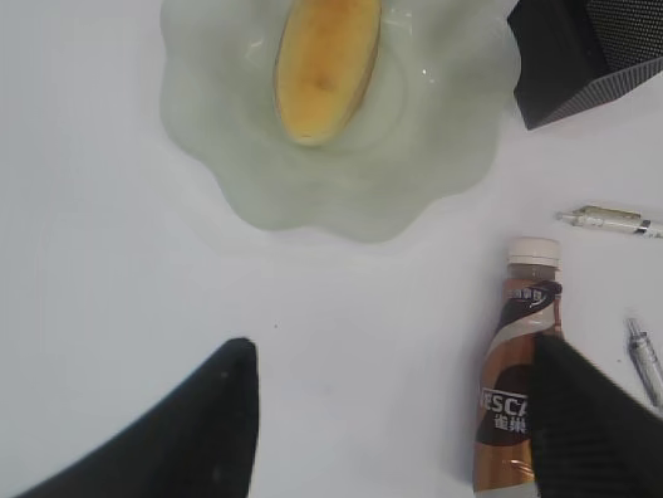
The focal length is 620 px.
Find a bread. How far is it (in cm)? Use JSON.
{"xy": [329, 40], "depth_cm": 36.1}
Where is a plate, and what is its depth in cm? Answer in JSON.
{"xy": [416, 145], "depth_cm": 42.0}
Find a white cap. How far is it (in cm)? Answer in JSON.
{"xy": [528, 250], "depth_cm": 38.6}
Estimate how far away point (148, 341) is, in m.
0.398
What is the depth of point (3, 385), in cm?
38.8
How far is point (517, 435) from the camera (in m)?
0.357
